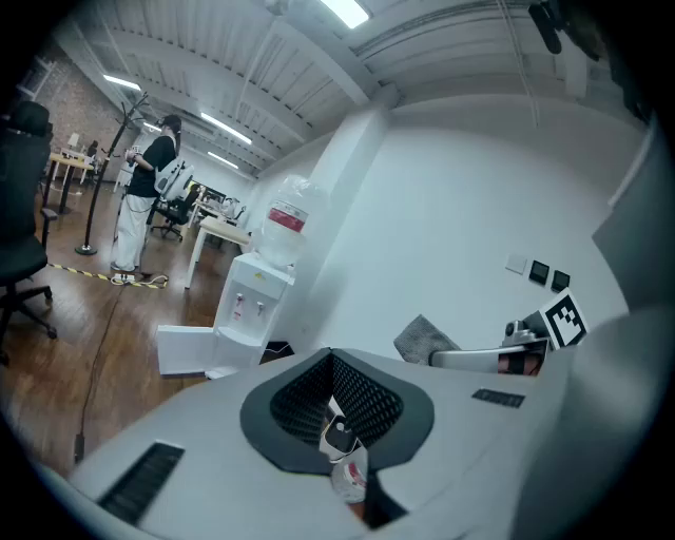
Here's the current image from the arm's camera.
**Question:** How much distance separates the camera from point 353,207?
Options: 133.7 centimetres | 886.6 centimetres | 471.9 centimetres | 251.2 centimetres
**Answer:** 133.7 centimetres

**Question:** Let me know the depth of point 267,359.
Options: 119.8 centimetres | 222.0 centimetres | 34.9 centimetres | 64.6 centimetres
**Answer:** 119.8 centimetres

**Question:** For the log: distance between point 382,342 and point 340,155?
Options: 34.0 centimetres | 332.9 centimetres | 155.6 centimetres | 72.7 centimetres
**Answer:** 155.6 centimetres

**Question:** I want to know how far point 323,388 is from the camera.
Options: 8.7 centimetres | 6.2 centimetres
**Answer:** 8.7 centimetres

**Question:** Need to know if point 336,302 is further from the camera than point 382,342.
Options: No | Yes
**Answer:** Yes

